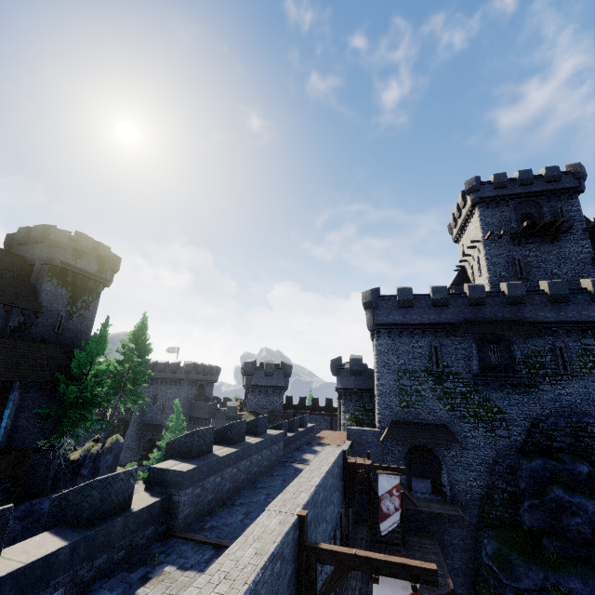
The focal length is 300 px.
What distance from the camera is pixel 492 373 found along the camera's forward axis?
2531cm

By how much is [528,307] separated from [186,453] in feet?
92.6

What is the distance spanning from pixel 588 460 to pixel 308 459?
20.3 m

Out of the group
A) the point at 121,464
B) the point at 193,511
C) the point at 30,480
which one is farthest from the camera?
the point at 121,464

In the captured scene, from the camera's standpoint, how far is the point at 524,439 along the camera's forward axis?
2312 centimetres

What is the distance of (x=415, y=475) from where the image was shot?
2927cm

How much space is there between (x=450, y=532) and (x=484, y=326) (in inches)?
638

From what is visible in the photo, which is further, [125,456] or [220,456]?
[125,456]

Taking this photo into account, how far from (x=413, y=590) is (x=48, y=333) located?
113 ft

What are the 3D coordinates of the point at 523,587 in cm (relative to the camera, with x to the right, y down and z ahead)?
(1294, 1655, 1700)

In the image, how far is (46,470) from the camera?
24.6 metres

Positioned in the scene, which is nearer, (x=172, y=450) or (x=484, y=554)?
(x=172, y=450)

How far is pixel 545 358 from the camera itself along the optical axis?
79.7ft

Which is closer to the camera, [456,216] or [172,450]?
[172,450]

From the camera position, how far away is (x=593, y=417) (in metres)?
22.3

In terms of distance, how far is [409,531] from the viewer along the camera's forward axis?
905 inches

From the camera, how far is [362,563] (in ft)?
23.8

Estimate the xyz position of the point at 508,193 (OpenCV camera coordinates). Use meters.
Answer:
(24.02, -11.83, 33.94)

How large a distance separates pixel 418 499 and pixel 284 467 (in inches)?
534

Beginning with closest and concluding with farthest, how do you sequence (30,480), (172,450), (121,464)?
(172,450) → (30,480) → (121,464)

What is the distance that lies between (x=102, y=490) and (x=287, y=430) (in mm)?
16735

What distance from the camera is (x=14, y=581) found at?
5.16m

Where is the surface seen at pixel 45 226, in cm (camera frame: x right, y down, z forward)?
(-2512, -708, 2961)
